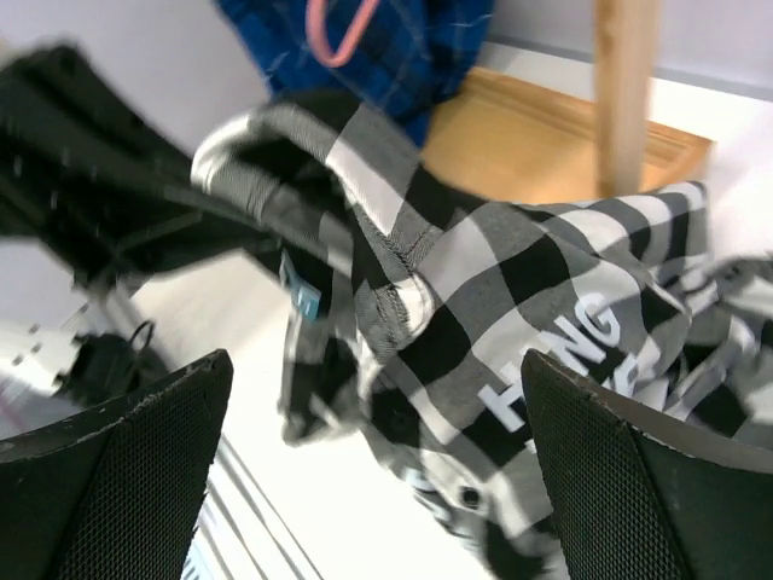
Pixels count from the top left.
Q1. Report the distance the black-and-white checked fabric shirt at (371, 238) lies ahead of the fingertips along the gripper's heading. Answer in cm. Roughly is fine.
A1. 4 centimeters.

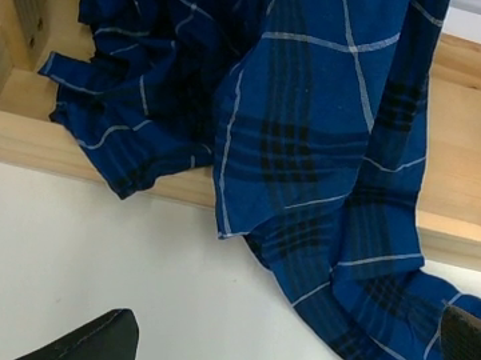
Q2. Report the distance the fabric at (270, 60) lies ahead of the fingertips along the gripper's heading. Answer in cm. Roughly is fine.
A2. 18 centimeters.

